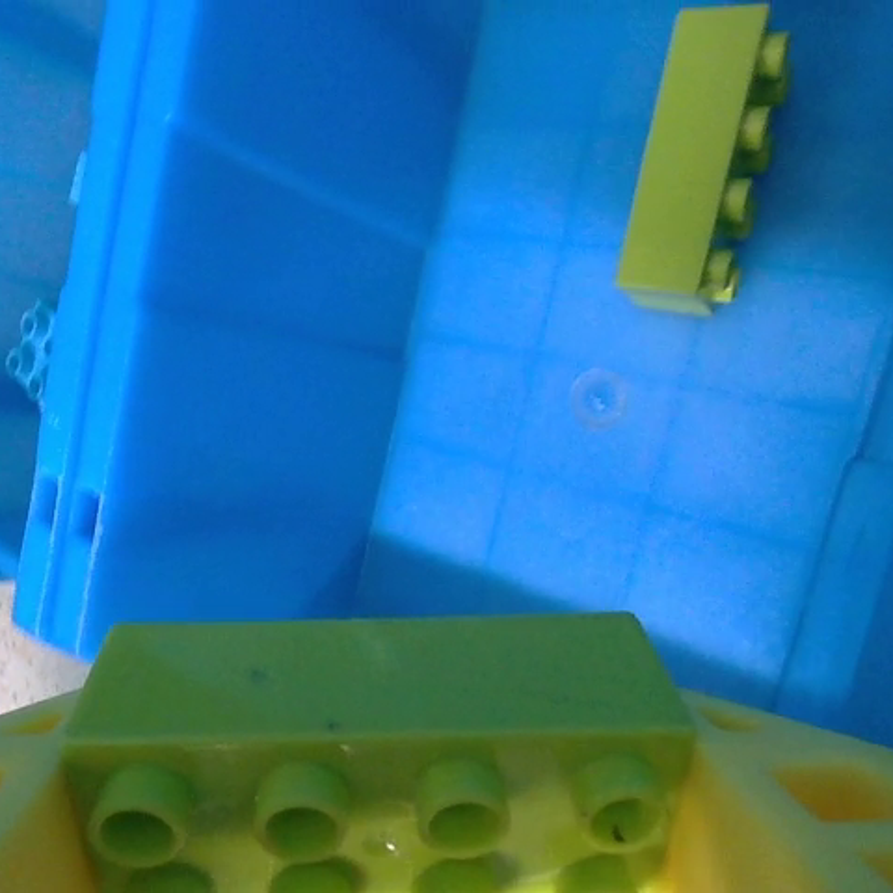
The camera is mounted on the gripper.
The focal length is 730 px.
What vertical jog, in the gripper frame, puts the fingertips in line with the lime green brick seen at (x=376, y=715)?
It's 1.7cm up.
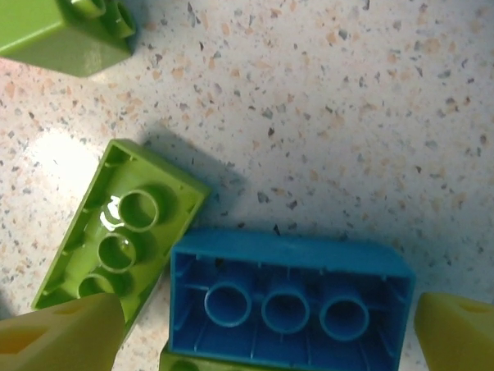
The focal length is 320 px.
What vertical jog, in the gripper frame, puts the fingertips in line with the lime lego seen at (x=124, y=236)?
It's 1.7cm up.
